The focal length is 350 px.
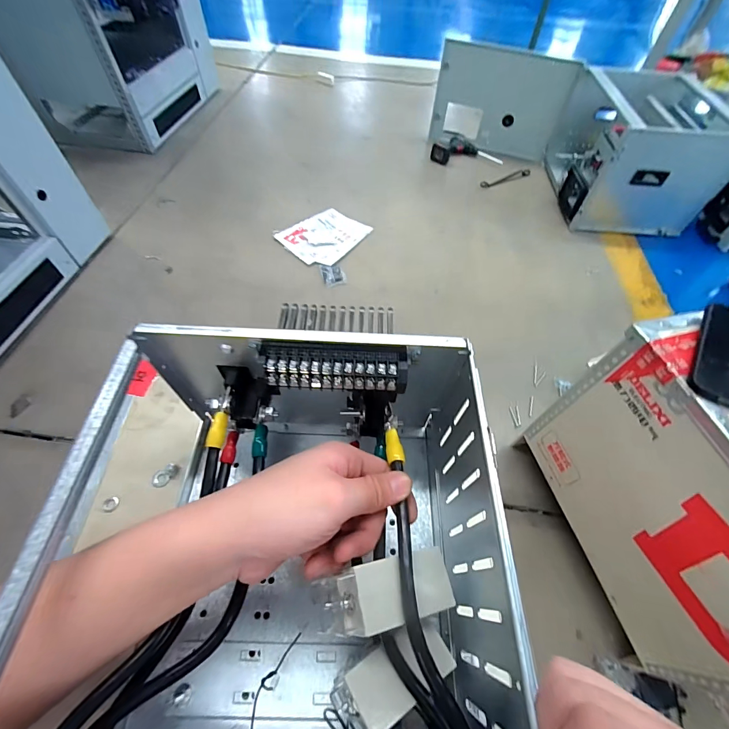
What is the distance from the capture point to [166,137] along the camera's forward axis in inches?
63.75

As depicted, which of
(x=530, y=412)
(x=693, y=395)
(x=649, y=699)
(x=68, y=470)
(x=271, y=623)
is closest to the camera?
(x=68, y=470)

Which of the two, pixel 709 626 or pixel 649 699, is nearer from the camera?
pixel 709 626

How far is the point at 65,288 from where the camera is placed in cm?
108.9

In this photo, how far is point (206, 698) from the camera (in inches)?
10.54

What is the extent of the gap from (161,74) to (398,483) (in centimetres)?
215.4

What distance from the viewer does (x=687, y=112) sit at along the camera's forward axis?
143.6 cm

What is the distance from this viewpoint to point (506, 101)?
160.7 cm

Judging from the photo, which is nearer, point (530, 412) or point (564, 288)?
point (530, 412)

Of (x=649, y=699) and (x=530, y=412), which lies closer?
(x=649, y=699)

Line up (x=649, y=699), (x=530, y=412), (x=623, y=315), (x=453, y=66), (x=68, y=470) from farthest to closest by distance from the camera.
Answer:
(x=453, y=66), (x=623, y=315), (x=530, y=412), (x=649, y=699), (x=68, y=470)

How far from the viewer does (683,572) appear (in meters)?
0.493

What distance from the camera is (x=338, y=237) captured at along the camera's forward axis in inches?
51.39

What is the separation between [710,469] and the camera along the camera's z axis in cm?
43.2

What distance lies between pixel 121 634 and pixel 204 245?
129.4 centimetres

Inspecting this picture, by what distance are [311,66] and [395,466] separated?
9.125 ft

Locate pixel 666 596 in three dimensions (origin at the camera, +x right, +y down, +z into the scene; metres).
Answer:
(0.447, 0.344, 0.521)

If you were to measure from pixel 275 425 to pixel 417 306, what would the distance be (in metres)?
0.753

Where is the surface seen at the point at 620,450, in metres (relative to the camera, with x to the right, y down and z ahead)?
(0.408, 0.137, 0.560)

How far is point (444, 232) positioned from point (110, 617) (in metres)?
1.436

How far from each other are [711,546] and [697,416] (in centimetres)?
17.3

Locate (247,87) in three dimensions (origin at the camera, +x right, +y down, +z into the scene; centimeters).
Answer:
(-67.1, -158.5, 201.2)

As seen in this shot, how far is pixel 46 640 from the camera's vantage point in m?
0.182
